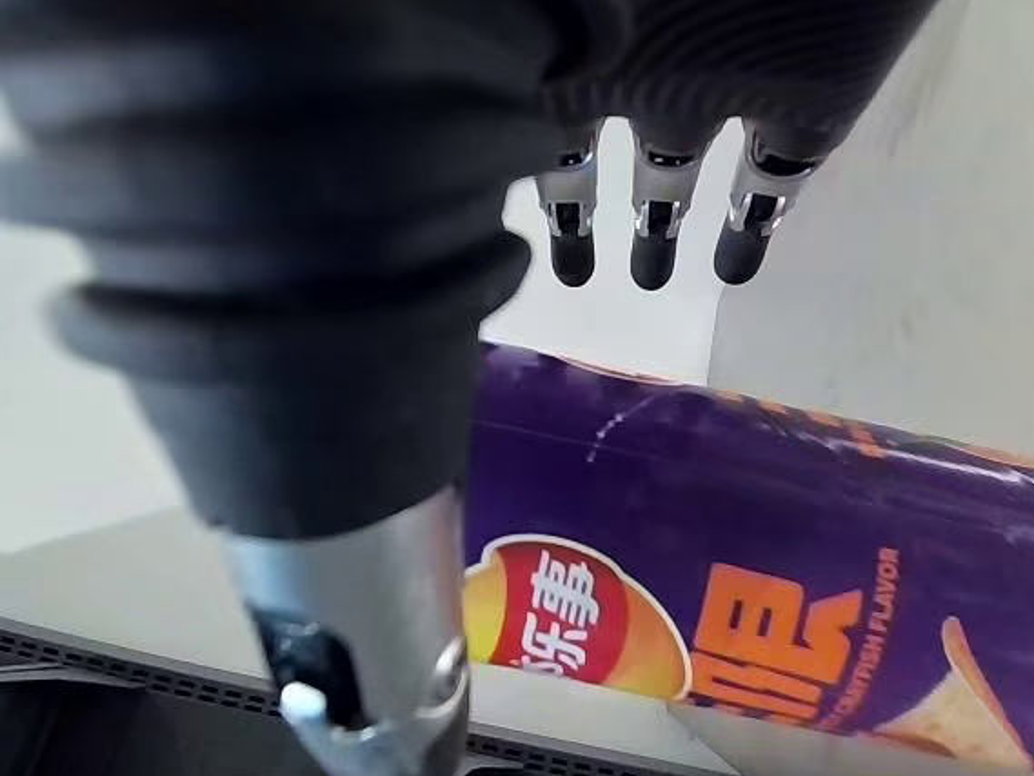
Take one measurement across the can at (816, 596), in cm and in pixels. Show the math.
Physical span ≈ 6.4 cm
Edge pixels: (791, 723), (852, 420)
Span in the image = sqrt((852 - 791)^2 + (723 - 420)^2) = 309 px
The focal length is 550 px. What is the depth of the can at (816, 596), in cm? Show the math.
Depth = focal length * physical span / span in the image = 550 * 6.4 / 309 = 11.4 cm
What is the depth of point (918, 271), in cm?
38.9
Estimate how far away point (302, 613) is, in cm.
6.4
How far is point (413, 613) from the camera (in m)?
0.068
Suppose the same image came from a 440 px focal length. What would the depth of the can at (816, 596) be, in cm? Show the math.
Depth = focal length * physical span / span in the image = 440 * 6.4 / 309 = 9.1 cm
